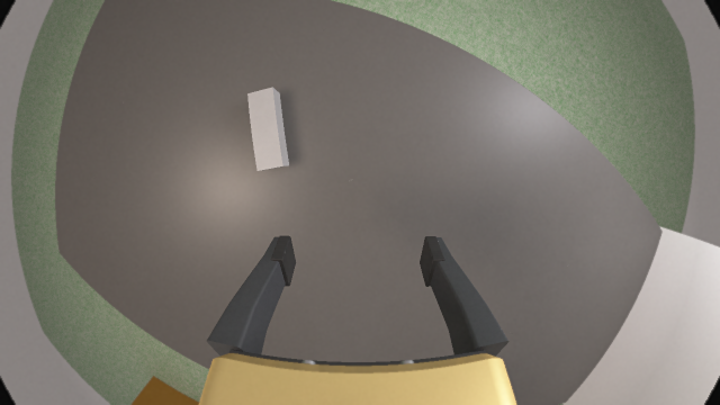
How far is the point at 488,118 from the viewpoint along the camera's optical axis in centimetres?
27.0

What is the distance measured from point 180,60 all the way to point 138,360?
95.67 inches

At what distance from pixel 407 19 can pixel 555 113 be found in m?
0.923

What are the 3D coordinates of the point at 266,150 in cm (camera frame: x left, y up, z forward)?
(9.8, 5.5, 24.3)

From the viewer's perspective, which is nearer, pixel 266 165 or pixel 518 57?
pixel 266 165

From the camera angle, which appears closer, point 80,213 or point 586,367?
point 80,213

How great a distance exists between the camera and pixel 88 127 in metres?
0.243

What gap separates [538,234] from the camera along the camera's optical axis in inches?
11.76

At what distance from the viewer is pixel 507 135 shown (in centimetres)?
27.4

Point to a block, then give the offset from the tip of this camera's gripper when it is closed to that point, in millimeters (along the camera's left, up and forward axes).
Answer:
[268, 129], offset (94, 106, 89)

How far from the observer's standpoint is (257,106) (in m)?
0.235

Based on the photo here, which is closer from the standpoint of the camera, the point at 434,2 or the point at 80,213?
the point at 80,213

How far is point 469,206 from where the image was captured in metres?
0.288

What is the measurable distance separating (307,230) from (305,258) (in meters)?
0.036

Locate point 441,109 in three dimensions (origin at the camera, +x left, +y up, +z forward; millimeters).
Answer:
(-96, 109, 267)

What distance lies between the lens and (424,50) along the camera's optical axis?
253 millimetres

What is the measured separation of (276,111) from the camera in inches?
9.41

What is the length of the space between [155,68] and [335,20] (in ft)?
0.893
